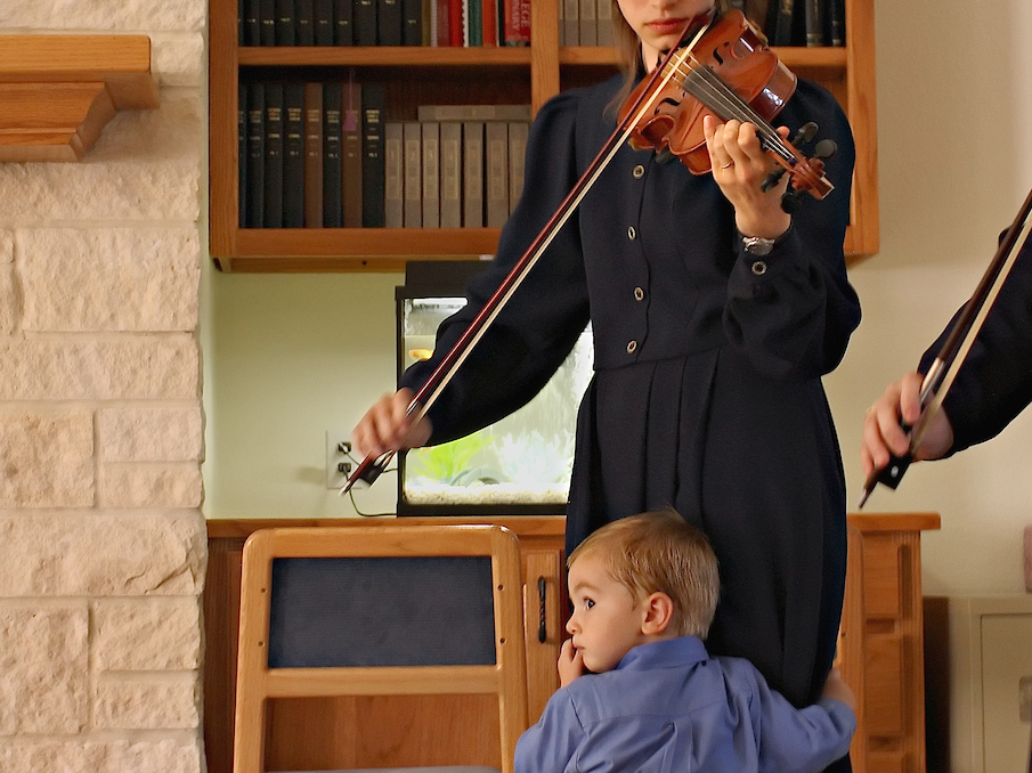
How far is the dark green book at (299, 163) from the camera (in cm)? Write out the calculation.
Edges: (302, 83), (300, 227)
Actual span ≈ 24.2 cm
Span in the image = √((302 - 300)² + (227 - 83)²) = 144 px
Focal length ≈ 2030 px
Distance = focal length · actual span / span in the image = 2030 · 24.2 / 144 = 341.2 cm
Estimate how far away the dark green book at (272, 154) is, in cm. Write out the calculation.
Edges: (271, 81), (268, 228)
Actual span ≈ 24.8 cm
Span in the image = √((271 - 268)² + (228 - 81)²) = 147 px
Distance = focal length · actual span / span in the image = 2030 · 24.8 / 147 = 342.5 cm
